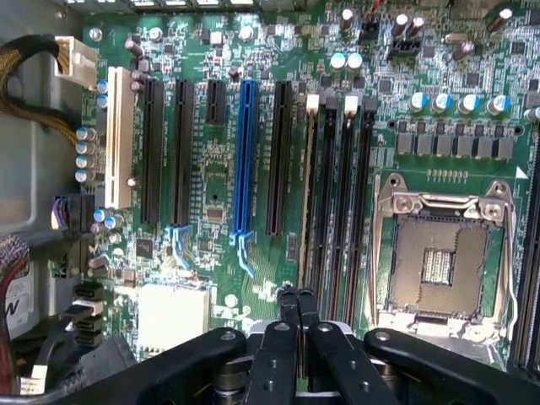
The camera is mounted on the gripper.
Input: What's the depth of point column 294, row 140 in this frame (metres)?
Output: 0.199 metres
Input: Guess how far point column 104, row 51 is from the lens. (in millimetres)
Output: 213 millimetres
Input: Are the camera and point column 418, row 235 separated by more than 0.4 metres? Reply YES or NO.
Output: NO
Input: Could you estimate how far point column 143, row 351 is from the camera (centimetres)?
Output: 22.3 centimetres
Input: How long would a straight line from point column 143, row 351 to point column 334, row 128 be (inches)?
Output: 7.5 inches
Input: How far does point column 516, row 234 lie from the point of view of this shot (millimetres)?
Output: 182 millimetres
